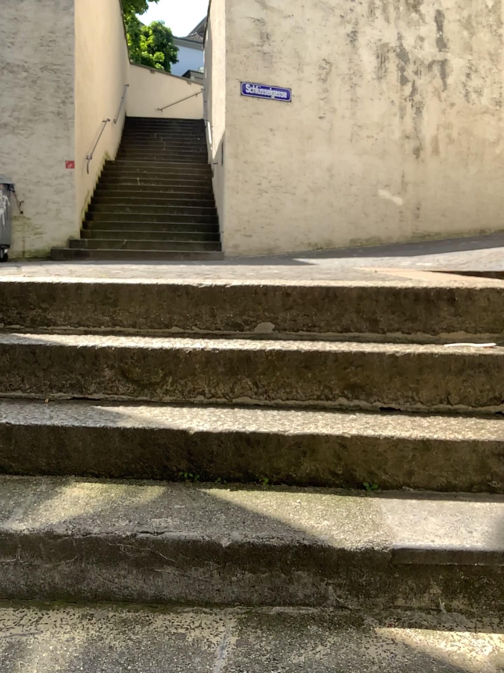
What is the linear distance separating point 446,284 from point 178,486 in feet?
3.65

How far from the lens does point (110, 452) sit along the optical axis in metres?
1.50

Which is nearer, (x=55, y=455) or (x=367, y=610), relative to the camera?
(x=367, y=610)

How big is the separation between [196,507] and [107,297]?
95 centimetres

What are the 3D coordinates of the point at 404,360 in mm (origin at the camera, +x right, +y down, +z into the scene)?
(455, 77, 1699)

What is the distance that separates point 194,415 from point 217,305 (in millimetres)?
513

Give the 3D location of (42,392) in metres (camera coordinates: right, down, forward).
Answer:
(-0.66, 0.18, 1.77)

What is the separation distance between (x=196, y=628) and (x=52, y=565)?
0.35 meters

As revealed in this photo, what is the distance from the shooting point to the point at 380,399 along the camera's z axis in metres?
1.71

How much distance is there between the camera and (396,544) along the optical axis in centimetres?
118

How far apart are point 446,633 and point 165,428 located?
0.80m

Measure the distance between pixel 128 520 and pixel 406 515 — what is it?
64cm

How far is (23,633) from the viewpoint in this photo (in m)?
1.13

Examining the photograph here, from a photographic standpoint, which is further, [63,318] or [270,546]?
[63,318]

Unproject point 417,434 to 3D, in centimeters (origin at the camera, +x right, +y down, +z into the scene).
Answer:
(43, 26, 146)

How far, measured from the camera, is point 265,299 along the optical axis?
1.96m

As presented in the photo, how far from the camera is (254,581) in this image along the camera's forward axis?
122 centimetres

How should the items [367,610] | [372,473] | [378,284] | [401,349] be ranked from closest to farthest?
[367,610], [372,473], [401,349], [378,284]

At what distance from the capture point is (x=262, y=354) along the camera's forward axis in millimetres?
1730

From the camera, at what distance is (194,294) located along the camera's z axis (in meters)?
1.99

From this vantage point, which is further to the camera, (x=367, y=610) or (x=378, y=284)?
(x=378, y=284)

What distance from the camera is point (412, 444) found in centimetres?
145

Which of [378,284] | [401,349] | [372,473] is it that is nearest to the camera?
[372,473]
